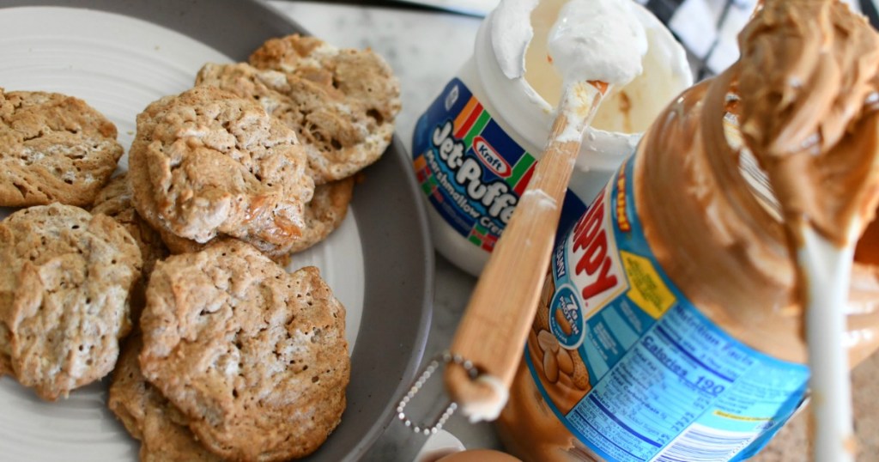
Operator: Please tell me the depth of the cookie at x=247, y=350 as seen from the camera. (in cm) Reply in plain English.
Robot: About 33.3 centimeters.
Operator: Using depth, how far is the metal ball chain at x=421, y=384 from the skippy label at x=646, y=352 (cm)? Reply in plain English.
Robot: Looks like 7.9 centimeters.
Operator: camera-to-spot at pixel x=80, y=122 minus camera-to-skippy label at x=646, y=352 (cm)? Reply in plain English.
Robot: Around 8.0 centimeters, I think.
Operator: How long would a straight line from the spot at pixel x=202, y=227 to the cookie at x=247, y=350 be (cm)? Reply in plain English.
Robot: Approximately 4.4 centimeters.
Operator: How far off is the metal ball chain at x=421, y=384 from whoever took this picture (cm)? Reply in plain English.
Robot: I'd estimate 33.2 centimeters.
Operator: What's the camera depth reading for the spot at pixel x=63, y=313 (cm)? Reply in plain English.
Robot: I'd say 31.9 centimeters.
Operator: Estimate how far from the lens the spot at pixel x=202, y=227 is. (in cm) Reply in plain English.
Robot: Its depth is about 33.3 centimeters.
